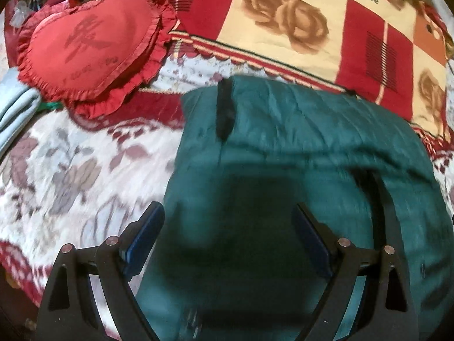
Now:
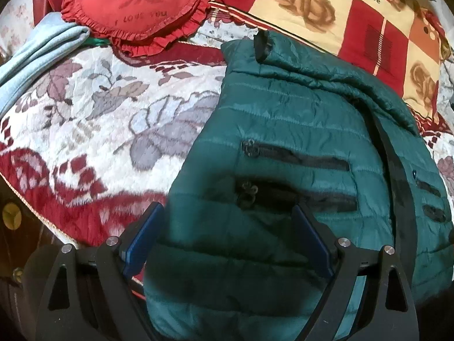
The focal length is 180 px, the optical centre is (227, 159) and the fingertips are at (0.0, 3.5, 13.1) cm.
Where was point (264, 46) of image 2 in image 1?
[224, 115]
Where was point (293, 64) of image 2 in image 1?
[269, 145]
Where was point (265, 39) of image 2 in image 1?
[225, 105]
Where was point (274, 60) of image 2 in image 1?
[239, 143]
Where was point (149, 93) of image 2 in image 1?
[99, 186]
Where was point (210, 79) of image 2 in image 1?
[160, 168]
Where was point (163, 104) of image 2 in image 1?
[108, 215]
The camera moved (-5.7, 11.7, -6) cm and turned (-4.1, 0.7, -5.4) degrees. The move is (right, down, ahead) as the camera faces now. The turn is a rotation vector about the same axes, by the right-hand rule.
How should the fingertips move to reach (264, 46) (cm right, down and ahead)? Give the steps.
Same point in image 1: (224, 115)
Lens distortion: too large to triangulate
Depth by eye ≈ 23.7 cm
Right of the camera ≈ 5.7 cm
Down from the camera ≈ -17.8 cm
Offset = (right, down, depth) - fingertips = (5.7, -17.8, 23.7) - (0.0, 3.5, 13.1) = (5.7, -21.3, 10.6) cm
Between the fingers? no
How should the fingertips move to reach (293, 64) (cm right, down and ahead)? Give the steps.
Same point in image 1: (269, 145)
Lens distortion: too large to triangulate
Depth by eye ≈ 22.5 cm
Right of the camera ≈ 9.6 cm
Down from the camera ≈ -13.9 cm
Offset = (right, down, depth) - fingertips = (9.6, -13.9, 22.5) - (0.0, 3.5, 13.1) = (9.6, -17.4, 9.4) cm
Between the fingers? no
